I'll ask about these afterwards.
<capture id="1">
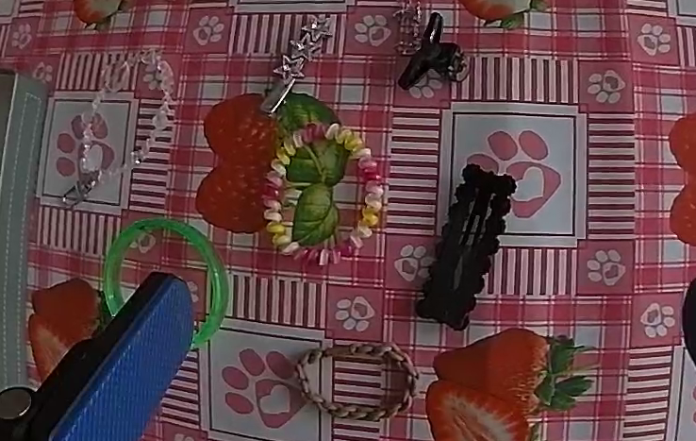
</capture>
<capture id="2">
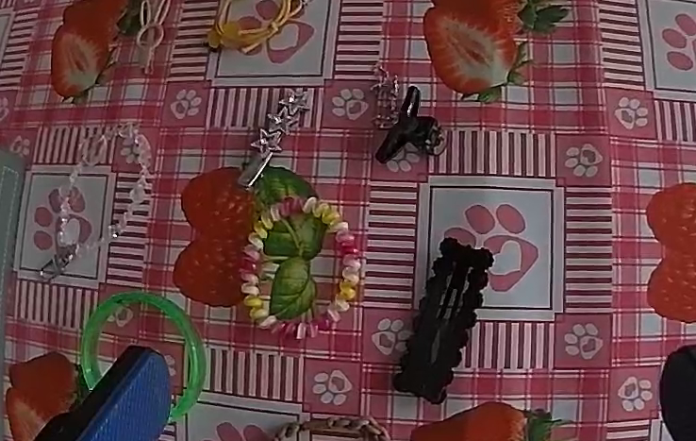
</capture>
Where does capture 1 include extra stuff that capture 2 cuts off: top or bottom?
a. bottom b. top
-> a.
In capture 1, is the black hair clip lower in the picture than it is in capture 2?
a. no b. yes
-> a.
